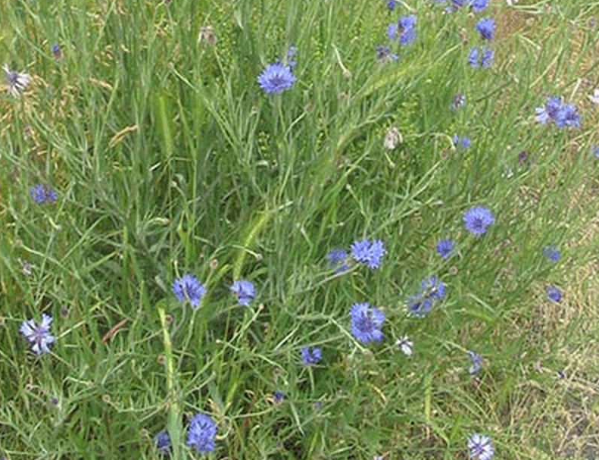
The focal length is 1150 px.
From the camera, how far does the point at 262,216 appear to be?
6.19ft

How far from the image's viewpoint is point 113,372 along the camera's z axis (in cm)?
194

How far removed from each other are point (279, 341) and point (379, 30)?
731 millimetres

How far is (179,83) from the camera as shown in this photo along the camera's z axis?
2083 mm

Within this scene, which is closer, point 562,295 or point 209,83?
point 209,83

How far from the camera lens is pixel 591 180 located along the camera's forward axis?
275 centimetres

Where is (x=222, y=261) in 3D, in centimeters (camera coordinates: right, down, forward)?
(-14, 6, 206)

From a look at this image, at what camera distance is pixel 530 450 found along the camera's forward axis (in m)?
2.30

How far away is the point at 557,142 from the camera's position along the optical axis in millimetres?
2324

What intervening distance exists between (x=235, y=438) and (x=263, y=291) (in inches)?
12.0

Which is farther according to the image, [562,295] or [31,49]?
[562,295]

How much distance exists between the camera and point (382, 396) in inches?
84.0

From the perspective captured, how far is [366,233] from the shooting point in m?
2.04

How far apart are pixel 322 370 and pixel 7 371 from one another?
601 millimetres

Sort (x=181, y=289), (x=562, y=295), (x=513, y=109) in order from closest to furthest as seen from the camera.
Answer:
(x=181, y=289), (x=513, y=109), (x=562, y=295)

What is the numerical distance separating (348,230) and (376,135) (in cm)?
20

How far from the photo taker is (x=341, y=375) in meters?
2.23

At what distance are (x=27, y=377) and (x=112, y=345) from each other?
31 centimetres

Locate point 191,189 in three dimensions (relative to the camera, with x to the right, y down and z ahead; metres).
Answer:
(-0.20, -0.07, 2.09)

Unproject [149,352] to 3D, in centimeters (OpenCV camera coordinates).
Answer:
(-26, 21, 199)

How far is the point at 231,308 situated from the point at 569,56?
1.51 meters

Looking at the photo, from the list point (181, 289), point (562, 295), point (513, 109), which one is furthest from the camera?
point (562, 295)
